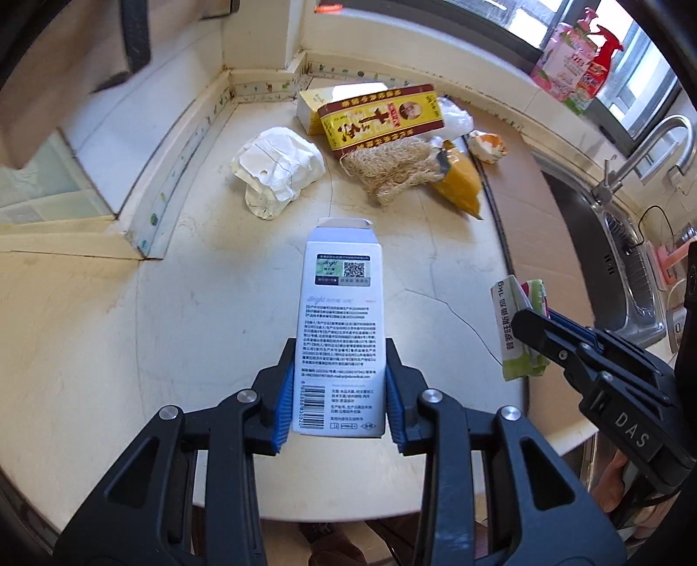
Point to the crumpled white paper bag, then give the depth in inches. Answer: (279,168), 7.1 in
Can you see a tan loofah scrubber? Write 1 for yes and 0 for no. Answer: 1
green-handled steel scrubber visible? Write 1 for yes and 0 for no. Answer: 0
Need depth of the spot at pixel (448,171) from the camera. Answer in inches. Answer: 8.6
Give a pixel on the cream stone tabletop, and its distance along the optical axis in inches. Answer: (131,314), 6.1 in
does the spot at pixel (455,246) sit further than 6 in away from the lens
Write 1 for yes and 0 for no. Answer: 1
